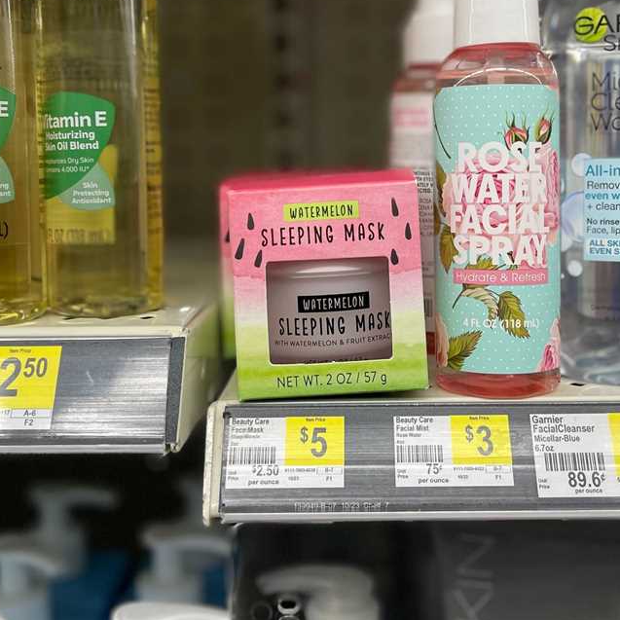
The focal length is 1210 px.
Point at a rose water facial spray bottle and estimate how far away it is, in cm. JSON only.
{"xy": [496, 186], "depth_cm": 36.0}
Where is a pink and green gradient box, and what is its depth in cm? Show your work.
Location: (327, 285)
Edge pixels: (319, 175), (332, 392)
Size in pixels = √((332 − 319)² + (392 − 175)²) = 217 px
Real size ≈ 6.4 cm
Depth = focal length × real size / size in pixels = 1210 × 6.4 / 217 = 35.7 cm
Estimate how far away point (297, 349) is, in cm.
35.9
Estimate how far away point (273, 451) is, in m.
0.352
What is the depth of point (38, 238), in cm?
40.8
